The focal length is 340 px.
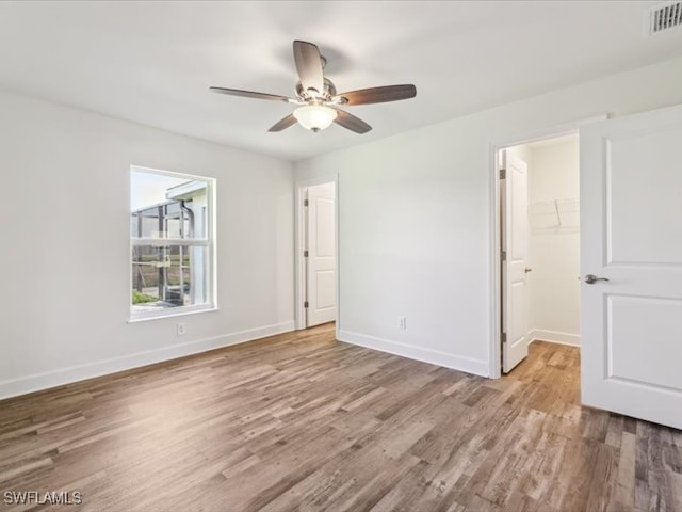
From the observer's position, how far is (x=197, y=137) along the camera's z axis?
377cm

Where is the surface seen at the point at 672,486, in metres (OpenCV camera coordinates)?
(1.63, 1.13, 1.66)

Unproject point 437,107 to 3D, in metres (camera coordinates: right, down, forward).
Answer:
(0.85, -1.32, 2.99)

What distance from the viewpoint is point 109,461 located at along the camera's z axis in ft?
6.19

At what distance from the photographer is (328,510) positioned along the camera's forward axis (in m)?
1.53

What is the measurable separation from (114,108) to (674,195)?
169 inches

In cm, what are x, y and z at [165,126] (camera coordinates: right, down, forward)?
(-178, -131, 342)

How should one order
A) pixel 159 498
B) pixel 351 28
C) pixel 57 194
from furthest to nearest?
pixel 57 194, pixel 351 28, pixel 159 498

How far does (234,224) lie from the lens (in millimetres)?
4191

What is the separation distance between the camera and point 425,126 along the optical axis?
345 cm

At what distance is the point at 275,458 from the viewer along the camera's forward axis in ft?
6.28

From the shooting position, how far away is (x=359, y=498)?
1.60m

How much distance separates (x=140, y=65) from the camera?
230 centimetres

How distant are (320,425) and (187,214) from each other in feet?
9.30

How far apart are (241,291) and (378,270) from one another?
1.76m

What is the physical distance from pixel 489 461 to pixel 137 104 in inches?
145

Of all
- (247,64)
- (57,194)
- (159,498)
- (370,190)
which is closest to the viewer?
(159,498)

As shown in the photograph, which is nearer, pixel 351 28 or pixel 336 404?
pixel 351 28

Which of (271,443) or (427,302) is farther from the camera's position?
(427,302)

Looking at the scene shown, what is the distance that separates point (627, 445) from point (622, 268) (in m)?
1.10

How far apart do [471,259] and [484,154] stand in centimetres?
97

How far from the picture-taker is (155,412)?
2.45 meters

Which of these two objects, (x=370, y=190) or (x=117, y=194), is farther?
(x=370, y=190)
